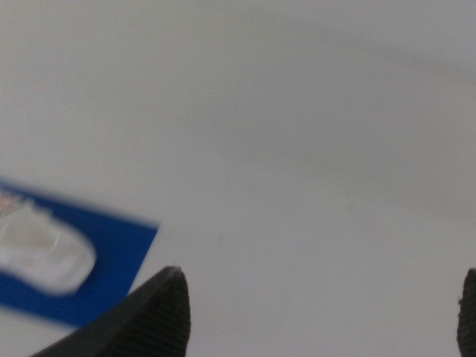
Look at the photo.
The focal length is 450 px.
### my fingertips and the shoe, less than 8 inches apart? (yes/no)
No.

